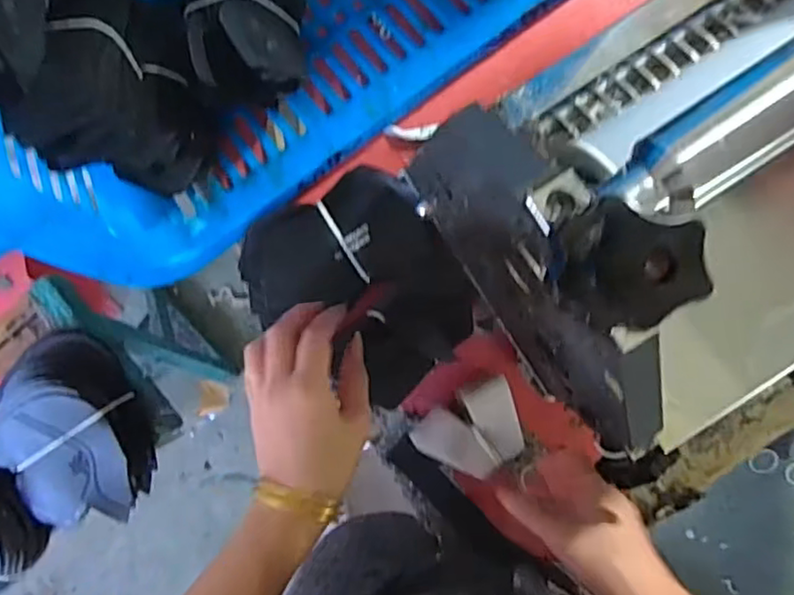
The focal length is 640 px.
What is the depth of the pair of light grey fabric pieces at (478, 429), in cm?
49.1
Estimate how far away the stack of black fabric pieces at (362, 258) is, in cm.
48.9
